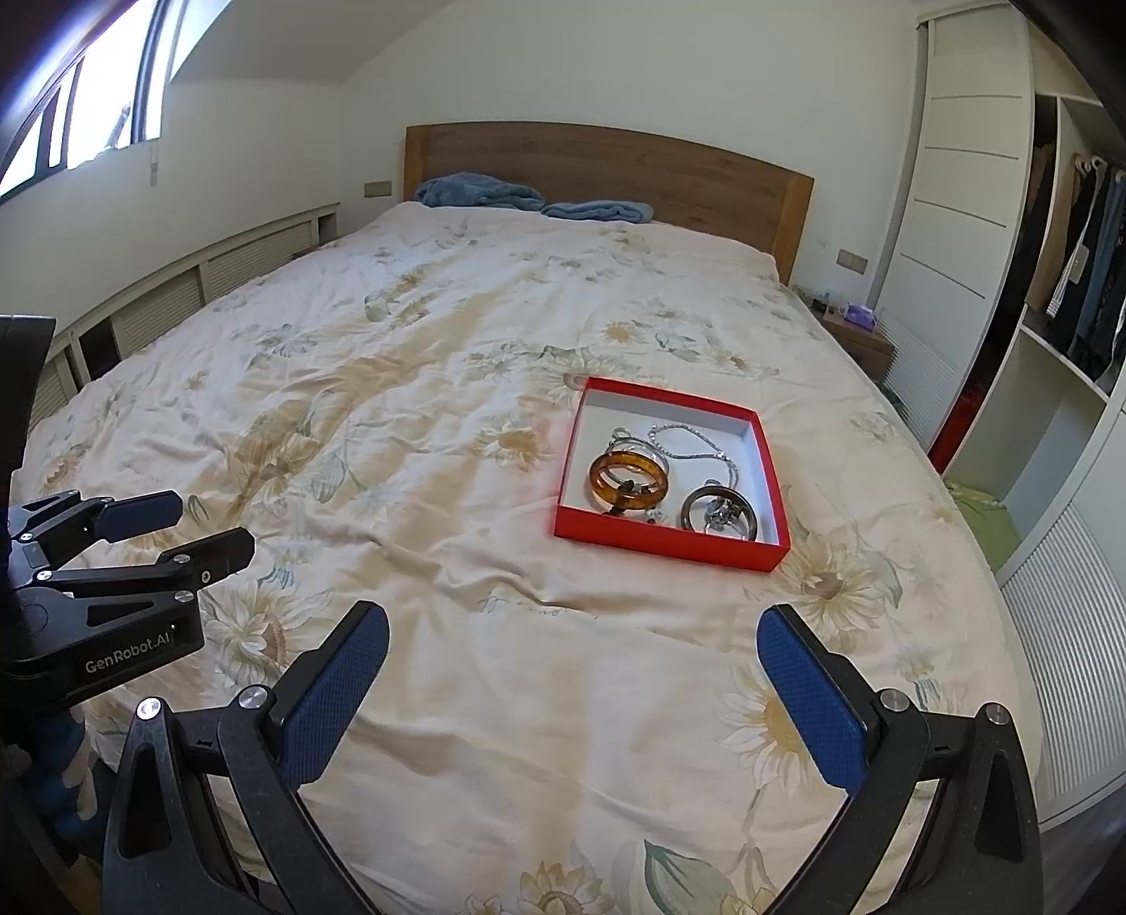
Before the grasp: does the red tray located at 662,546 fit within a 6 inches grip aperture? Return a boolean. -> False
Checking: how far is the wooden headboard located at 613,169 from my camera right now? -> I'd estimate 59.1 inches.
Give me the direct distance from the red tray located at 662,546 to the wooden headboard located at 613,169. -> Around 70.7 inches, point to point.
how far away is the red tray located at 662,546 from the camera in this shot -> Close to 13.7 inches.
